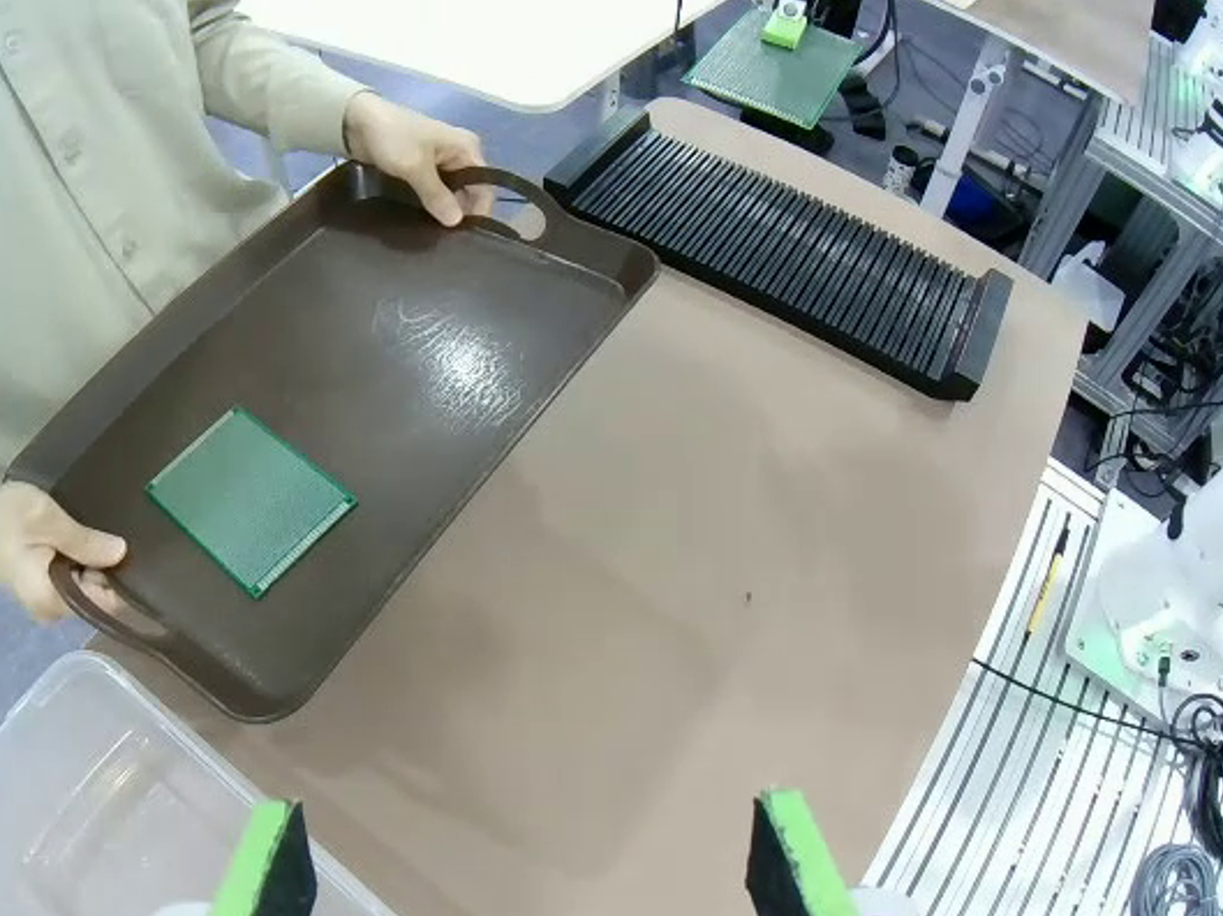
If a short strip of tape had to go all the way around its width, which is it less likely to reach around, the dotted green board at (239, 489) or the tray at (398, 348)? the tray
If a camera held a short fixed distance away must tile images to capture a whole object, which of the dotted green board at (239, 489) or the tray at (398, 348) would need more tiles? the tray
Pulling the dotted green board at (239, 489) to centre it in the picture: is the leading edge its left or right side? right
